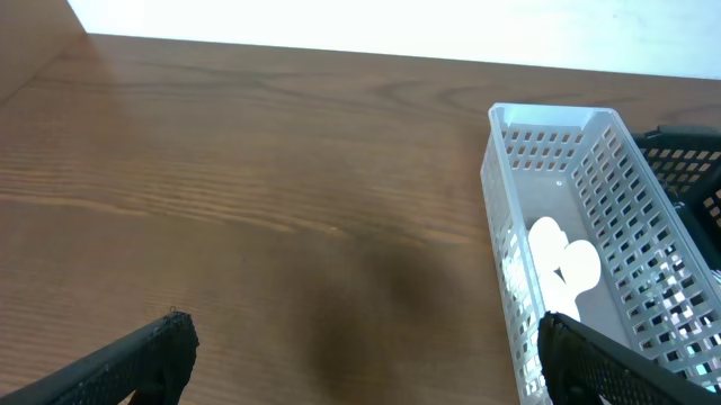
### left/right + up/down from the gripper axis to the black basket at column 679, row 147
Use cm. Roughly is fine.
right by 31, then down by 3

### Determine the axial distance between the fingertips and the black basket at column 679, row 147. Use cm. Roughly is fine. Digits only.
27

